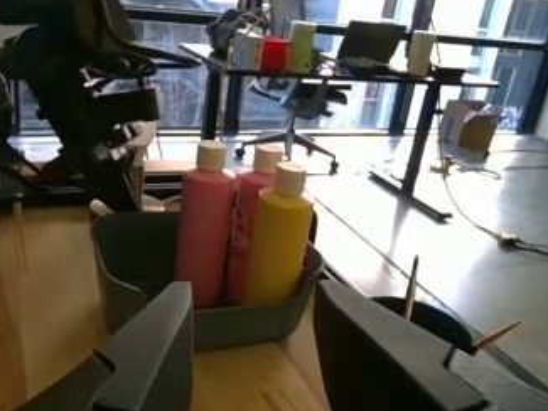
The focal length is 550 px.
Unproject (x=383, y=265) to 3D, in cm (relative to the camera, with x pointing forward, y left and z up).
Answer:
(257.8, -49.2, -27.4)

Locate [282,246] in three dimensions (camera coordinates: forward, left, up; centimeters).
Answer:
(47.8, -0.6, -3.6)

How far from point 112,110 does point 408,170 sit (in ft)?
10.062

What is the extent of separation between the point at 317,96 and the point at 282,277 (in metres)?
3.099

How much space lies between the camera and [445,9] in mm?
4493

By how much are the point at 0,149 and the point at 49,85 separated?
0.894 ft

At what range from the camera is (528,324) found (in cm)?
230.5

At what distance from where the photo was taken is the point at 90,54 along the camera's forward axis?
458 mm

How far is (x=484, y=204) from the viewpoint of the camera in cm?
352.0

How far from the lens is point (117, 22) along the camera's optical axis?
46.4 cm

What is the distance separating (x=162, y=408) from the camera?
6.9cm

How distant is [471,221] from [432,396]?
11.062 feet

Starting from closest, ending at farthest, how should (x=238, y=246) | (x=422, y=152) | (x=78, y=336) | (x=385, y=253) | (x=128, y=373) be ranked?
(x=128, y=373) < (x=78, y=336) < (x=238, y=246) < (x=385, y=253) < (x=422, y=152)

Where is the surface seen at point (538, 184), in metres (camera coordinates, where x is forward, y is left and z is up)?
(4.104, -1.861, 0.150)

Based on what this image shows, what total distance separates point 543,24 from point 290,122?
9.194 feet

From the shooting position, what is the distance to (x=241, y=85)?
148.79 inches

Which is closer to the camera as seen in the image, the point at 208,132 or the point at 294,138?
the point at 208,132

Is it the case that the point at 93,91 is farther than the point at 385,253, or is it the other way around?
the point at 385,253

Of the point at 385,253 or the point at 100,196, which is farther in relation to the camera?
the point at 385,253

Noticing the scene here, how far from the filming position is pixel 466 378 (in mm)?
69

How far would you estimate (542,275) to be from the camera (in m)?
2.749

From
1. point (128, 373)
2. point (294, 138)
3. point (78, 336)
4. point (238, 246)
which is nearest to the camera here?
point (128, 373)

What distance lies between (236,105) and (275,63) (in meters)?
1.428
